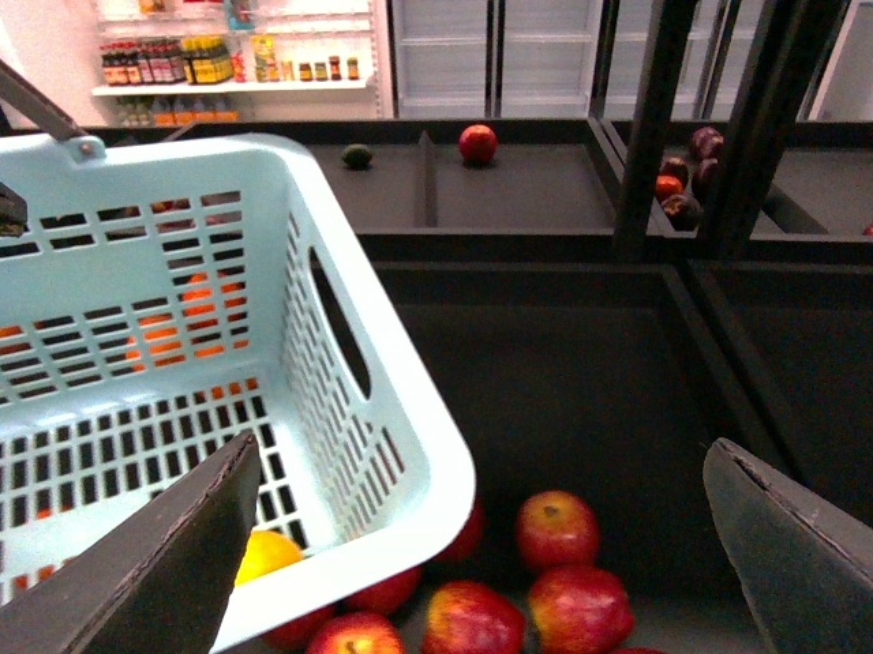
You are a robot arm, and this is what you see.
How far is the basket @ [195, 299] displaced sideways from the gripper fingers?
Left 18.6cm.
Along the gripper's pointing direction, how far is the fingertip plane from the basket @ [195, 299]?
28.0cm.
